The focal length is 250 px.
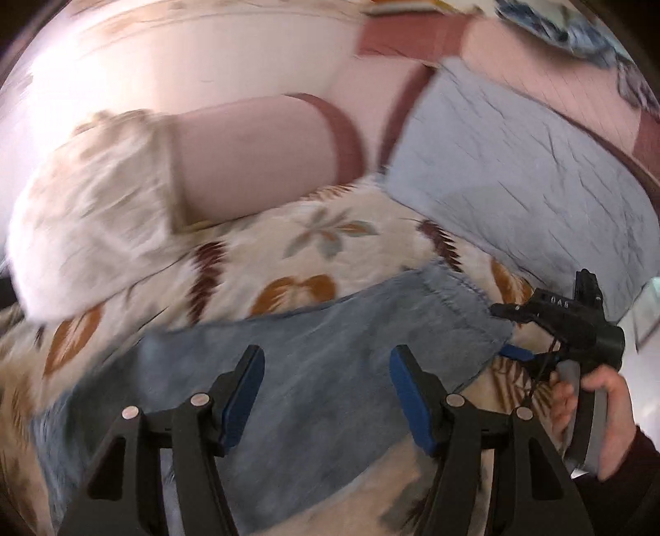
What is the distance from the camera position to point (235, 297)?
306mm

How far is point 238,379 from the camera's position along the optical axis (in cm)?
8.4

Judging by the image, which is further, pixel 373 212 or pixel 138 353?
pixel 373 212

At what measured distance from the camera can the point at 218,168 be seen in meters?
0.393

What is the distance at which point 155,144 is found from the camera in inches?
12.32

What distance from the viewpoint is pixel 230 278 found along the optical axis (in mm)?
330

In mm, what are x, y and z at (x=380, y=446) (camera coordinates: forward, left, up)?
(180, -46, -137)

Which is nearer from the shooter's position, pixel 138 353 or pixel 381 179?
pixel 138 353

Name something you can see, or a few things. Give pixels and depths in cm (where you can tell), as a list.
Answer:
- pink bolster (256, 153): 42.3 cm
- white patterned pillow (91, 198)
- pale blue quilt (516, 177): 33.2 cm
- blue denim pants (314, 371): 24.8 cm

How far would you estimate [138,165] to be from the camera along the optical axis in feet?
0.965

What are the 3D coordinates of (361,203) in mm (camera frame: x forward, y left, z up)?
(494, -72, 162)

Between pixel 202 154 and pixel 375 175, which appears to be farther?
pixel 375 175

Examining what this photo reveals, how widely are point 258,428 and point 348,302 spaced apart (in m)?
0.179

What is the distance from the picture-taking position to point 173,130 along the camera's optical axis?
352 millimetres

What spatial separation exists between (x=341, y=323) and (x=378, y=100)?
569 millimetres

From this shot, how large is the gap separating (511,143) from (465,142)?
9.6 cm

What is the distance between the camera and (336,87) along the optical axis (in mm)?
605

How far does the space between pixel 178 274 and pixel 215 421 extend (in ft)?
1.087
